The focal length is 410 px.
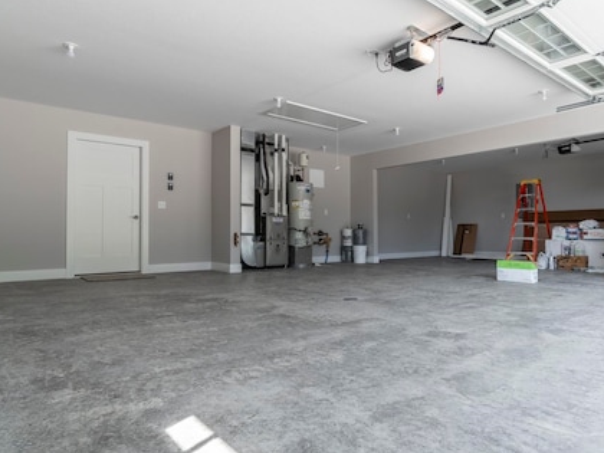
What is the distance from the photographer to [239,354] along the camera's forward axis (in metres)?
2.59

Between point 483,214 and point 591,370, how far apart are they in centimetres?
991

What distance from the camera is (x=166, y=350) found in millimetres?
2738

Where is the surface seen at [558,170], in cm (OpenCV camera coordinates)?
(644, -141, 962)

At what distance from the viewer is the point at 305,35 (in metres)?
4.11

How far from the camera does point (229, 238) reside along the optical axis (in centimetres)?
771

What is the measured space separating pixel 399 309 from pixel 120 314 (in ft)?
8.31

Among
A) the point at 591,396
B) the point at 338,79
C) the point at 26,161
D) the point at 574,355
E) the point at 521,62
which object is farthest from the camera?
the point at 26,161

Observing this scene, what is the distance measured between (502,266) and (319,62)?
392cm

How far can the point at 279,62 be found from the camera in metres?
4.81

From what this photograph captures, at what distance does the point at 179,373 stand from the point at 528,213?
9235 mm

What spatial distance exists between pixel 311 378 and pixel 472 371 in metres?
0.86

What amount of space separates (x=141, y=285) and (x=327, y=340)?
3.84 m

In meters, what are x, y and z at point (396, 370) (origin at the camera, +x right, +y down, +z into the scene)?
(0.52, 0.78, 2.19)

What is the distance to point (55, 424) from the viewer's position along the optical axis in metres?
1.74

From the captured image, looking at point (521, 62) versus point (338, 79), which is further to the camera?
point (338, 79)

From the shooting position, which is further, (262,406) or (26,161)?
(26,161)

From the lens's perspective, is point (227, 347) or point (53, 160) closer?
point (227, 347)

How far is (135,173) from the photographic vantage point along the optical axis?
25.0 feet

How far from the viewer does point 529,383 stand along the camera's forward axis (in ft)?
6.31

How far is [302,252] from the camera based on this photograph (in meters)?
8.69

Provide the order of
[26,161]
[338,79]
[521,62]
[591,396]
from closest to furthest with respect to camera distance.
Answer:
1. [591,396]
2. [521,62]
3. [338,79]
4. [26,161]

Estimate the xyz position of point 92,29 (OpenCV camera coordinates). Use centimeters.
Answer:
(-195, -188, 422)
